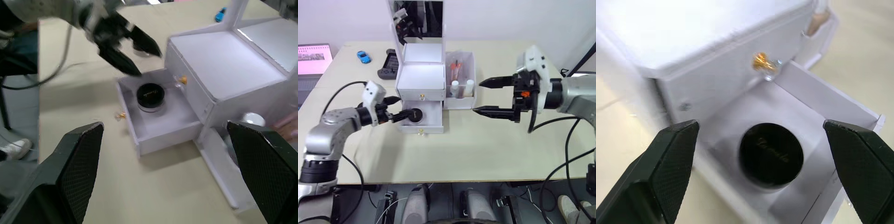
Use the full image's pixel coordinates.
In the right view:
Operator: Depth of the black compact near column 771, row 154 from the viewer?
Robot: approx. 5.6 inches
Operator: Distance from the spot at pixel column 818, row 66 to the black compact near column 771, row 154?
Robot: approx. 9.0 inches
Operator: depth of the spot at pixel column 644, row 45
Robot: approx. 4.0 inches
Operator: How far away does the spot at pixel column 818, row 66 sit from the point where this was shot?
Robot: approx. 12.3 inches
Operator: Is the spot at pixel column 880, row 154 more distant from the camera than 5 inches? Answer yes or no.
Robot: no
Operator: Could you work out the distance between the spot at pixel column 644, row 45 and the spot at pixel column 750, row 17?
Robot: approx. 2.9 inches
